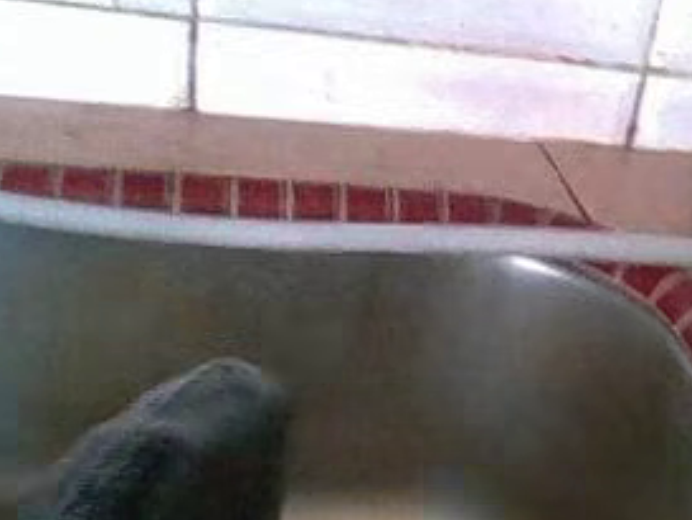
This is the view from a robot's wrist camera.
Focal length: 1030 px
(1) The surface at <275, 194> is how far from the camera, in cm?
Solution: 37.4 cm.
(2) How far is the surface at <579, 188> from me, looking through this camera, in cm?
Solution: 40.4 cm.
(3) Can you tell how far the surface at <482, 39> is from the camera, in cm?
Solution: 42.6 cm.
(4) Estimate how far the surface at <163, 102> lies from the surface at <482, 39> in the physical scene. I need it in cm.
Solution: 13.2 cm.
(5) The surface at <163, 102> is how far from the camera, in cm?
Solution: 42.9 cm.
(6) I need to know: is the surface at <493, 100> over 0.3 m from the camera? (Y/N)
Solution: Y.
